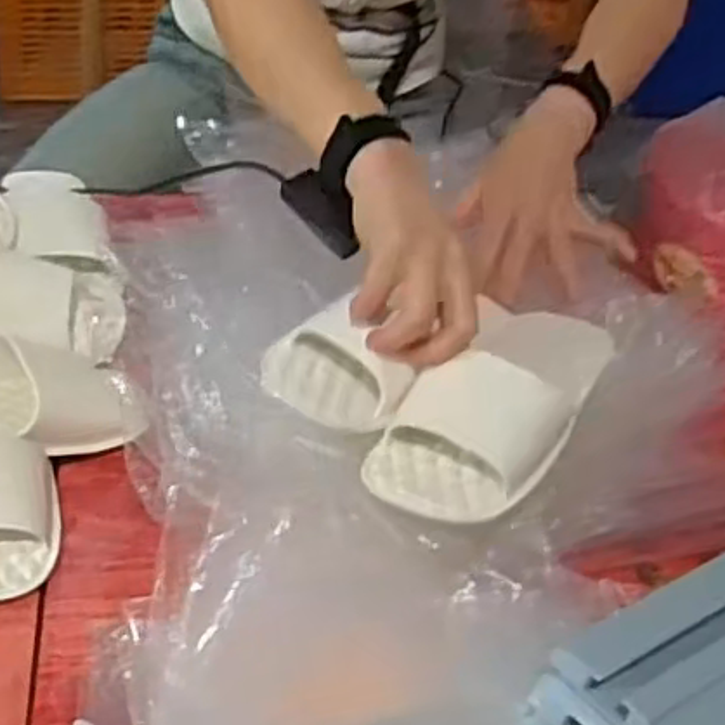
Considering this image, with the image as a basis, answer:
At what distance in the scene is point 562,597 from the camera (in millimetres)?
646

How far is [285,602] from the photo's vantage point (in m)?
0.526

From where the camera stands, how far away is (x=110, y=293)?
2.879 feet

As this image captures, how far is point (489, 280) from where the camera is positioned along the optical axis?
93.1 centimetres

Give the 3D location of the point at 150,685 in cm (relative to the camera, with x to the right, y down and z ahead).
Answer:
(-11.2, 17.1, 48.2)

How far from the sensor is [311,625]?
531 millimetres

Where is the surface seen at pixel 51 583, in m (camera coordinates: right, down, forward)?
(-0.210, 0.148, 0.616)

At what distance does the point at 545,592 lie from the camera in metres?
0.646

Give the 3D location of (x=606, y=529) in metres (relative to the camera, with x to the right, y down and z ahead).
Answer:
(0.168, 0.121, 0.697)

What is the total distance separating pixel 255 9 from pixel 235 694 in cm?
52.8

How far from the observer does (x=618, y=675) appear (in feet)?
1.773

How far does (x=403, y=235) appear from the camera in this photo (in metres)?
0.685

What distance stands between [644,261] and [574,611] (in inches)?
18.57

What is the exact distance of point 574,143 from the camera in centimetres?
100.6

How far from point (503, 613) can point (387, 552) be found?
0.096 m

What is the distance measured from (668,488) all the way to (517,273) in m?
0.259
